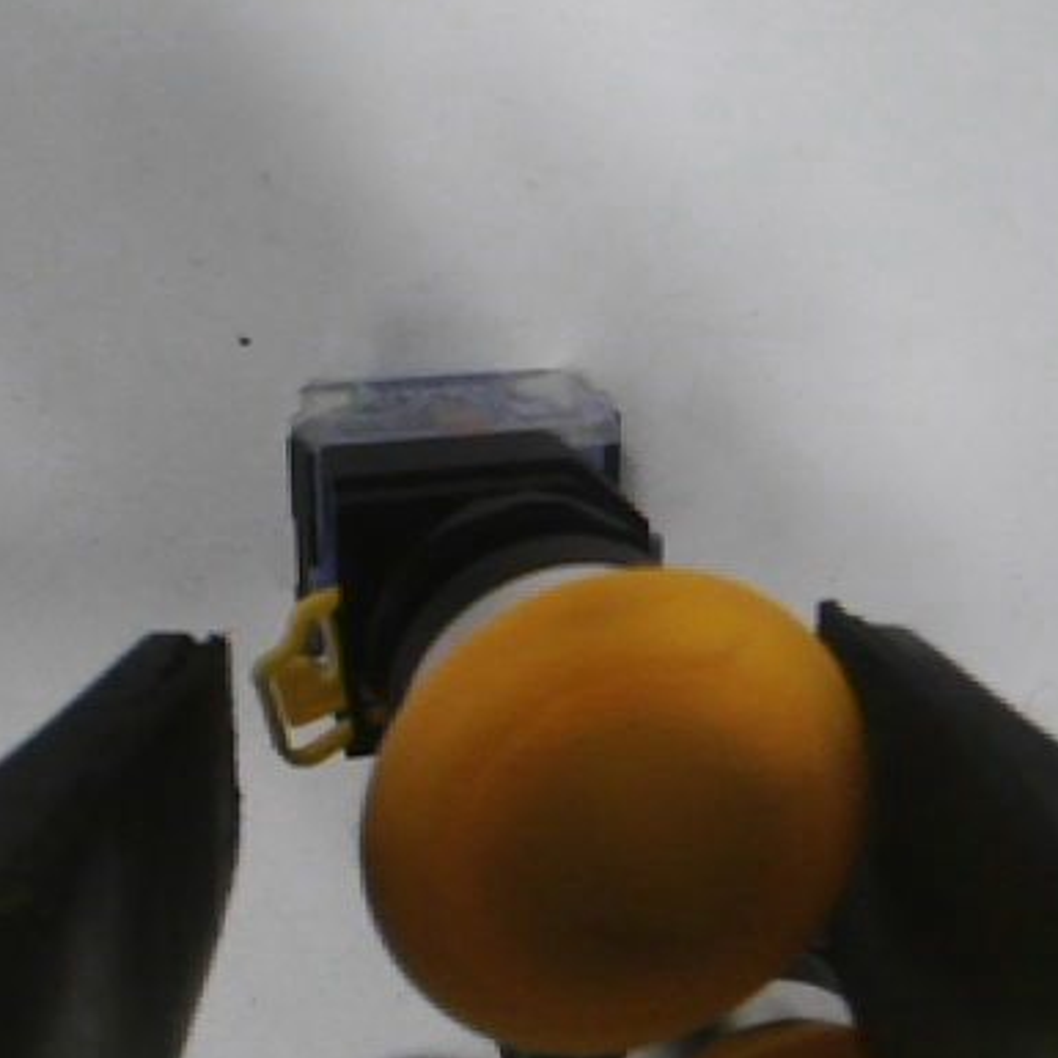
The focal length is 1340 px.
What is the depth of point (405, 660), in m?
0.115
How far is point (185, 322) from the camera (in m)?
0.154
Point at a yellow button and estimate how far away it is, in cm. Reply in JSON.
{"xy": [611, 812], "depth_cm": 9.5}
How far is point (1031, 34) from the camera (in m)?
0.171
